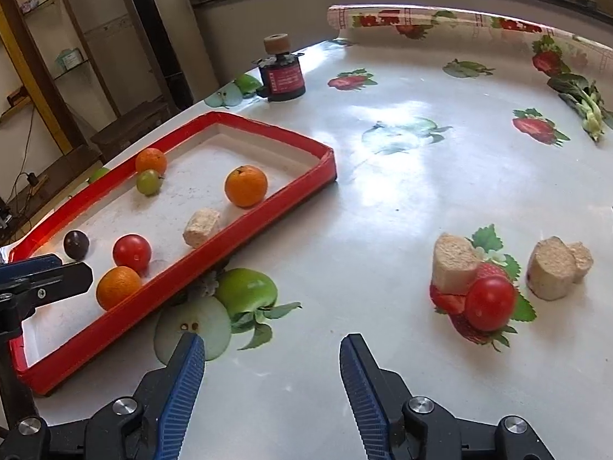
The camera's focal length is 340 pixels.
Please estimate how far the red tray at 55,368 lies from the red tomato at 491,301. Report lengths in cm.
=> about 26.6 cm
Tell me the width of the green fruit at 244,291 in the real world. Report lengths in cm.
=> about 3.9 cm
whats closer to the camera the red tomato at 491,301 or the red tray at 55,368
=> the red tomato
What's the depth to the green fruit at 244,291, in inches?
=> about 9.0 in
